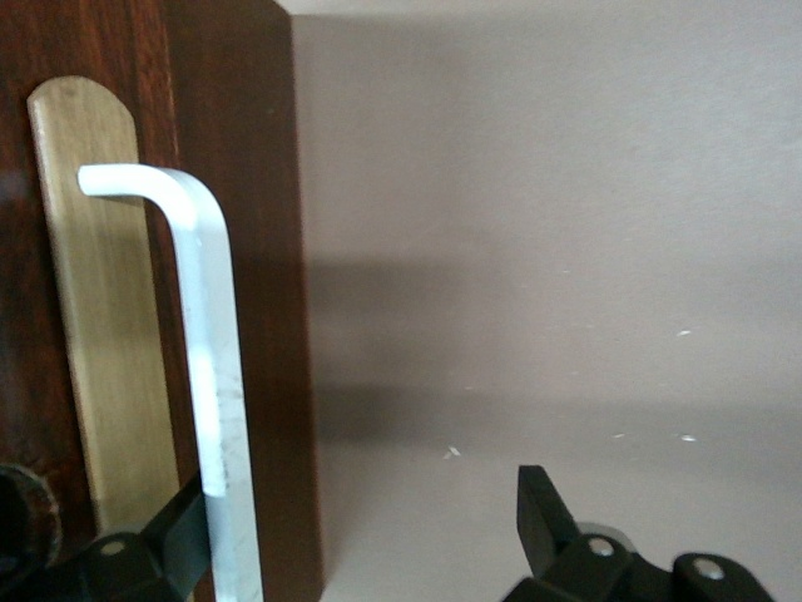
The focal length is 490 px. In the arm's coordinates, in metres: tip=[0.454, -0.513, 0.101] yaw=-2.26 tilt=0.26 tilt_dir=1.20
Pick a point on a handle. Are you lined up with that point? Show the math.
Handle: at (211, 376)
Going straight down, the gripper lands at: (434, 385)
Offset right in the image: about -0.027 m
Offset up in the image: about 0.053 m
Image right, in the arm's axes = (cos(yaw), sin(yaw)) = (cos(-2.26), sin(-2.26)) = (-0.636, -0.772)
Image up, in the arm's axes = (-sin(yaw), cos(yaw)) = (0.772, -0.636)
Move = offset right * image right + offset up * image up = -0.027 * (-0.636, -0.772) + 0.053 * (0.772, -0.636) = (0.058, -0.013) m
New position = tip + move = (0.454, -0.513) + (0.058, -0.013) = (0.512, -0.526) m
Distance to move = sqrt(0.058^2 + (-0.013)^2) = 0.059 m
Lined up (within 0.02 m)? 0.059 >= 0.02, so no
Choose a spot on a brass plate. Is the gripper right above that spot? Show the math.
Brass plate: at (98, 315)
Going straight down, the gripper lands at: (434, 385)
Offset right in the image: about -0.065 m
Offset up in the image: about 0.066 m
Image right, in the arm's axes = (cos(yaw), sin(yaw)) = (cos(-2.26), sin(-2.26)) = (-0.636, -0.772)
Image up, in the arm's axes = (-sin(yaw), cos(yaw)) = (0.772, -0.636)
Move = offset right * image right + offset up * image up = -0.065 * (-0.636, -0.772) + 0.066 * (0.772, -0.636) = (0.092, 0.008) m
New position = tip + move = (0.454, -0.513) + (0.092, 0.008) = (0.546, -0.505) m
Distance to move = sqrt(0.092^2 + 0.008^2) = 0.092 m
Lined up (within 0.02 m)? 0.092 >= 0.02, so no
